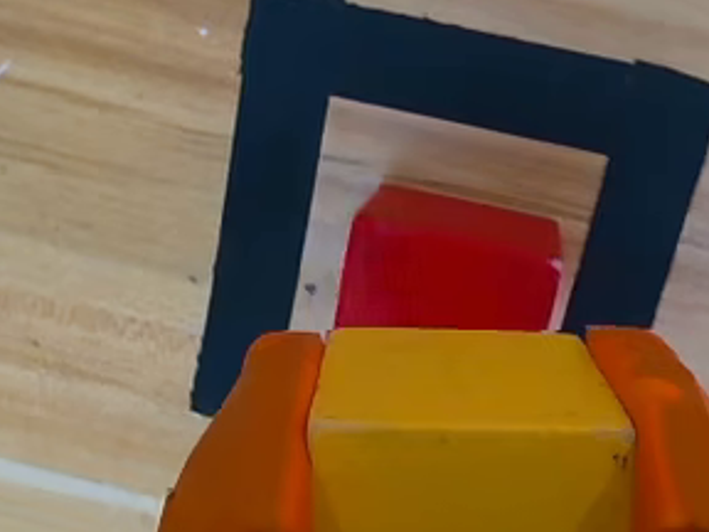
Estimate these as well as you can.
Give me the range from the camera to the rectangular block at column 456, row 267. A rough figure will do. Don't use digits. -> eighteen centimetres
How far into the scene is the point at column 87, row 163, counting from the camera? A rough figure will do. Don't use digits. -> twenty-three centimetres
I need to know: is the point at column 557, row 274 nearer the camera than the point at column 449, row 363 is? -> no
